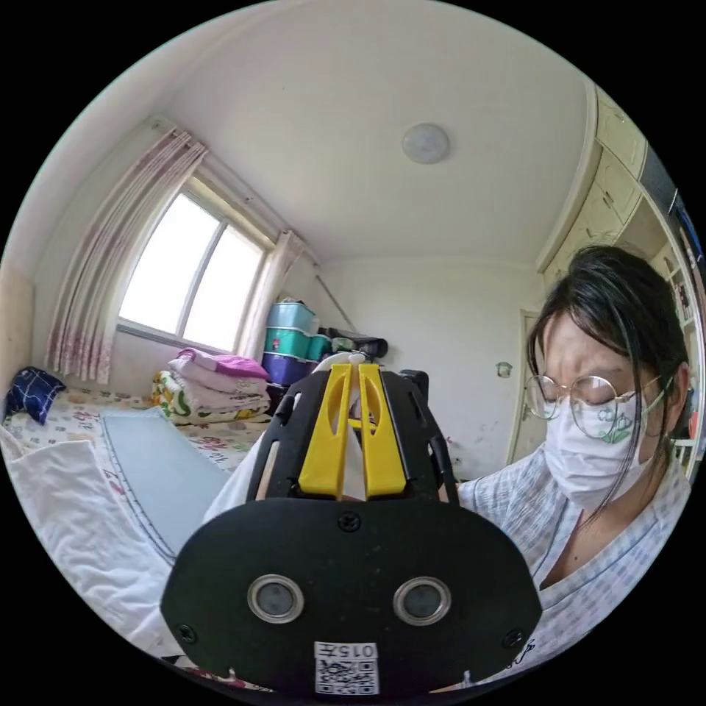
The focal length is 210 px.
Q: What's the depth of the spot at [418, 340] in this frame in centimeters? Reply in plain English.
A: The depth is 291 centimeters.
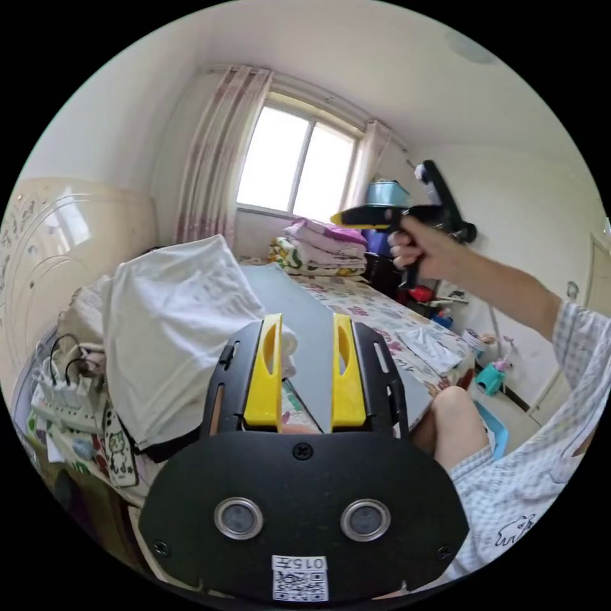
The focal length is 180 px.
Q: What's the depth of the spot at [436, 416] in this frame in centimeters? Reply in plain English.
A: The depth is 55 centimeters.
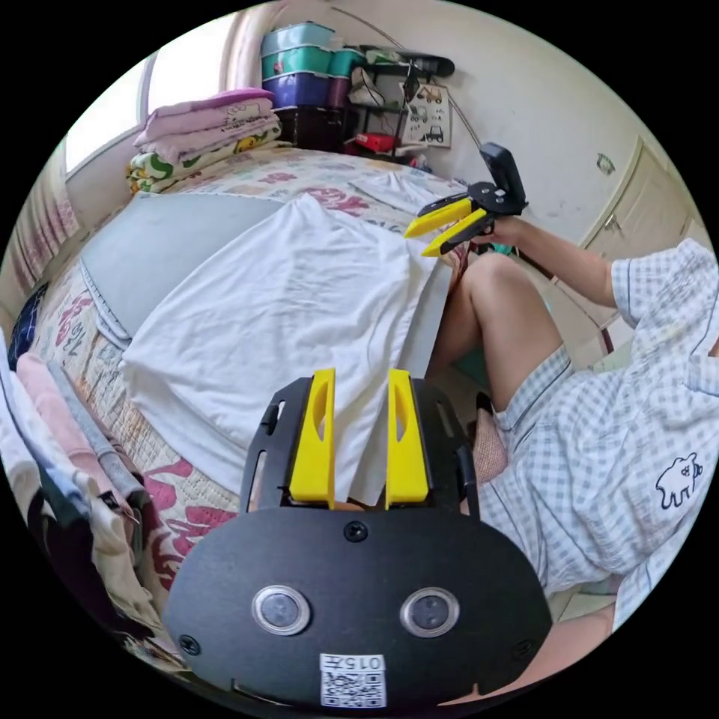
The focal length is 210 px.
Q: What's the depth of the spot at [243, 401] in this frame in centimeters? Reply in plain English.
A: The depth is 22 centimeters.
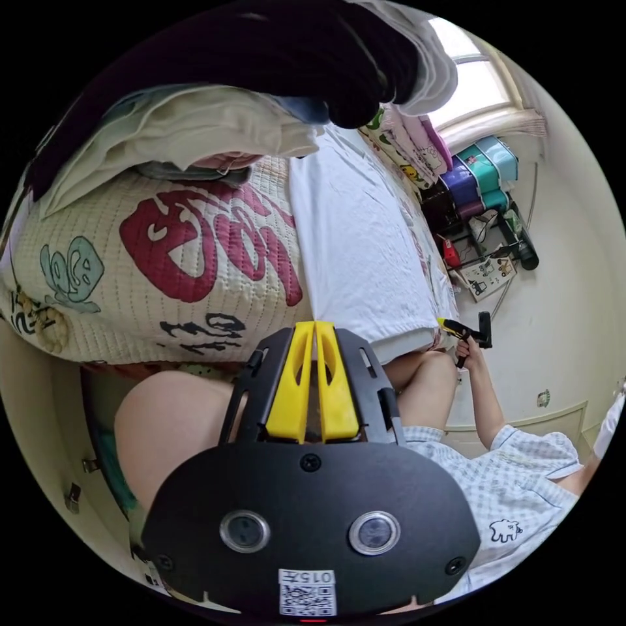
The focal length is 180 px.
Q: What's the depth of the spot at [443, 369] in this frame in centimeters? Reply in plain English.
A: The depth is 58 centimeters.
